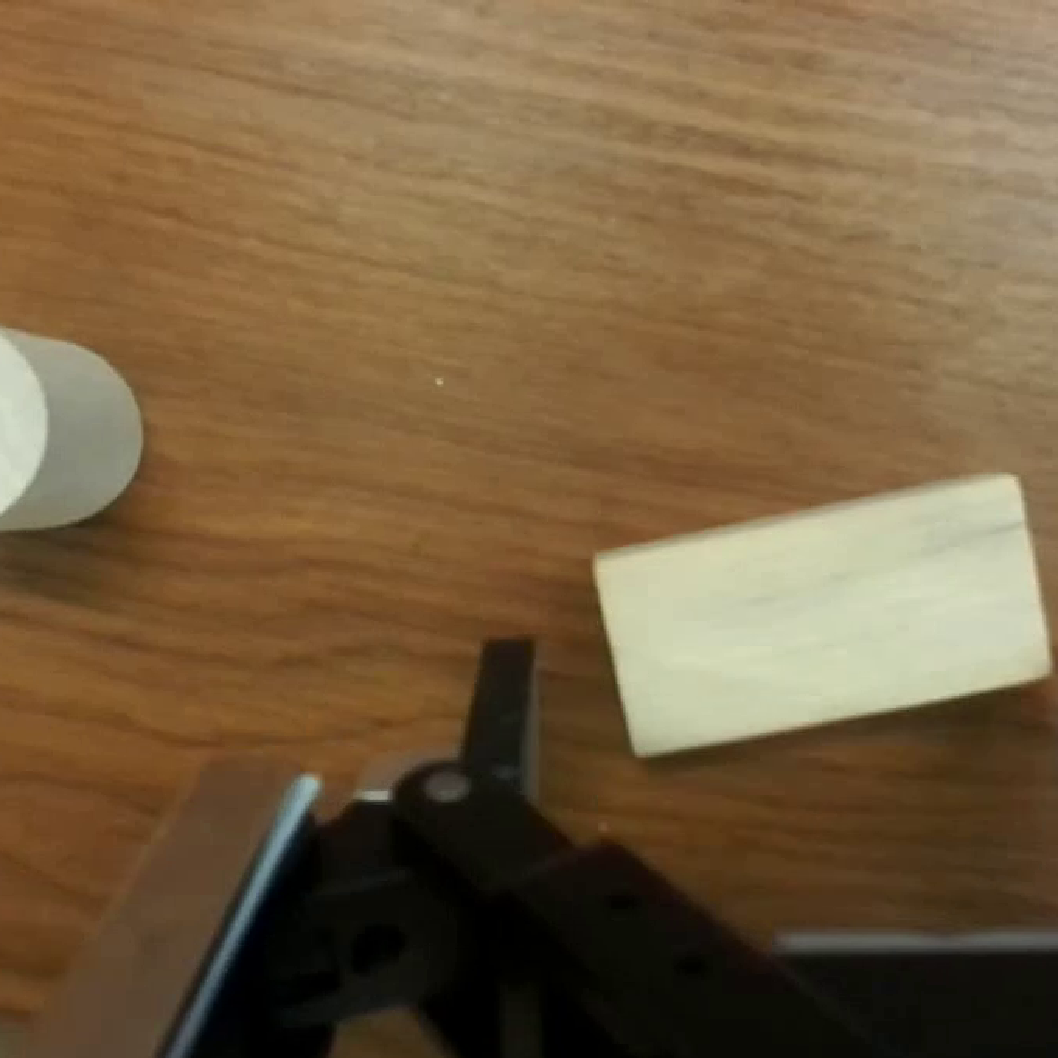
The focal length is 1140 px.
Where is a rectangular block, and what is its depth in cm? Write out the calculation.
Location: (825, 616)
Edge pixels: (613, 661), (1038, 571)
Size in pixels = sqrt((1038 - 613)^2 + (661 - 571)^2) = 434 px
Actual size: about 6.3 cm
Depth = focal length * actual size / size in pixels = 1140 * 6.3 / 434 = 16.5 cm
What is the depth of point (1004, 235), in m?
0.177
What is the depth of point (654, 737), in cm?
17.0
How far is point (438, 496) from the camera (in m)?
0.183
